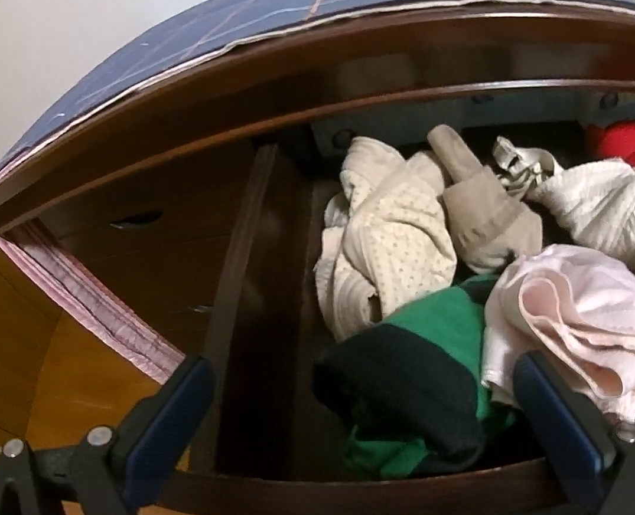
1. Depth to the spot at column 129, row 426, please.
about 73 millimetres
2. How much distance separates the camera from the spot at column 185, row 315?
about 454 millimetres
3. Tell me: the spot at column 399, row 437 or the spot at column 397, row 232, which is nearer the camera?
the spot at column 399, row 437
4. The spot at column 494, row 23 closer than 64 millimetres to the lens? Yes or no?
no
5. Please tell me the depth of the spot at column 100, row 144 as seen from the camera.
about 198 millimetres
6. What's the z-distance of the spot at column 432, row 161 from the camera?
about 188 millimetres
